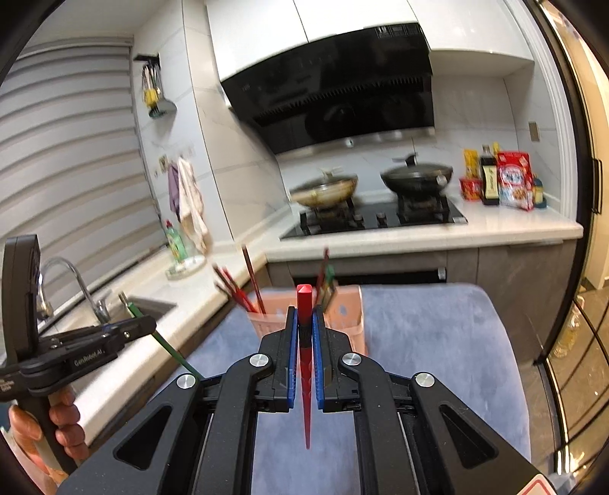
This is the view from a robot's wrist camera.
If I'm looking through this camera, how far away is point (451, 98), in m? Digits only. 0.843
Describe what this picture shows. A black gripper holds a thin red stick in a kitchen, in front of a pink basket of sticks on a blue-grey surface, with a sink to the left and covered pans on a stove behind.
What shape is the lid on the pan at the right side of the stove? Round and slightly domed
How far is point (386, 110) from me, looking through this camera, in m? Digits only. 0.910
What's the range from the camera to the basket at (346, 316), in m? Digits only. 0.395
